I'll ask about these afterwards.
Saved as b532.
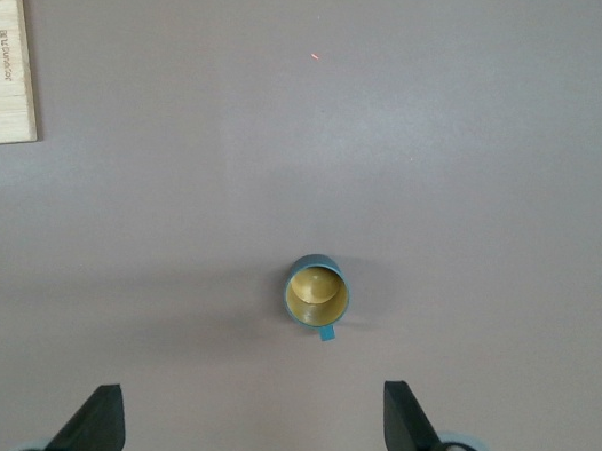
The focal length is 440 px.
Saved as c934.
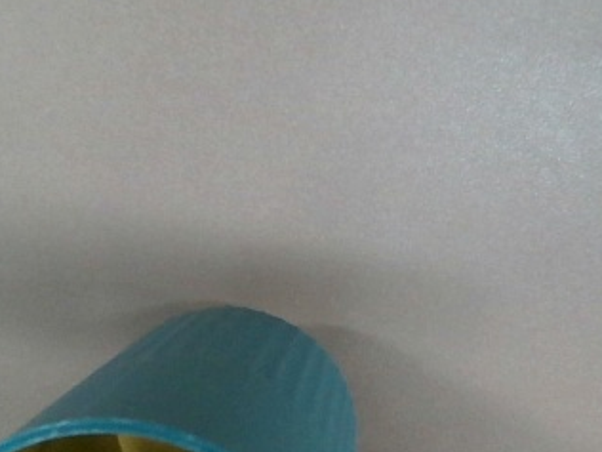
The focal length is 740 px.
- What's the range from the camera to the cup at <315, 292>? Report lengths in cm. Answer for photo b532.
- I'd estimate 64.6 cm.
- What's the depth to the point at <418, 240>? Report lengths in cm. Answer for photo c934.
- I'd say 23.4 cm.
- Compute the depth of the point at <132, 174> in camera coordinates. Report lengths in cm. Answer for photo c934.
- Depth: 24.4 cm.
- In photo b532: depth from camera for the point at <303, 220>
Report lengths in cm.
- 64.1 cm, roughly.
